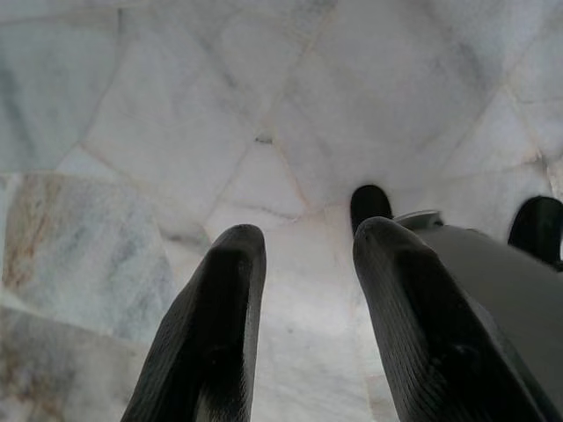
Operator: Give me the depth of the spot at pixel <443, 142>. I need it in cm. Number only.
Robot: 62.3
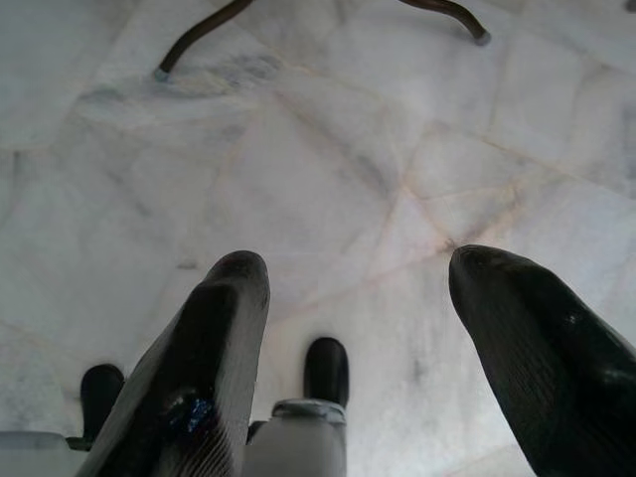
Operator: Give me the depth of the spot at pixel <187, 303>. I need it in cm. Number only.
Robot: 7.0
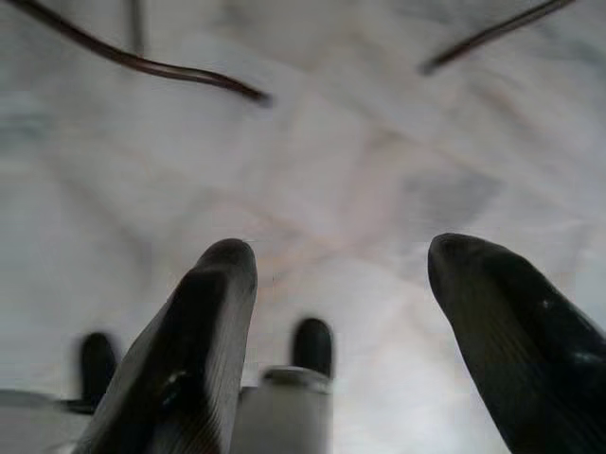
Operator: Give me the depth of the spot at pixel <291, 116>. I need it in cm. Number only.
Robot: 79.3
